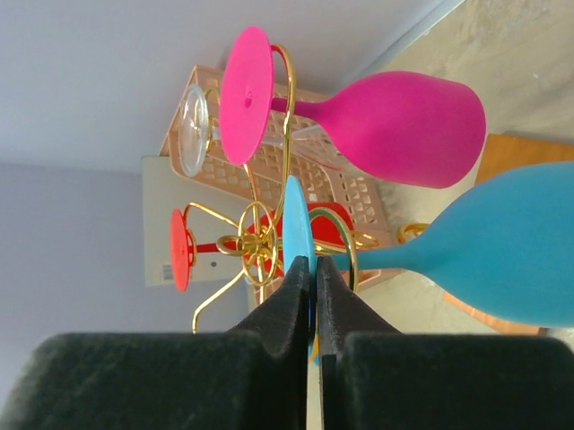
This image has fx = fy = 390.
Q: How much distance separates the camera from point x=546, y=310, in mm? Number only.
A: 148
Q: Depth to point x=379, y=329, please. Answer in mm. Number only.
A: 78
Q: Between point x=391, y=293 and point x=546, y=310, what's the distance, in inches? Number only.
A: 17.7
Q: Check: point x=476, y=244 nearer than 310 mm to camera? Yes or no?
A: yes
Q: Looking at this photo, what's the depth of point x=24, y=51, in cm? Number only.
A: 54.7
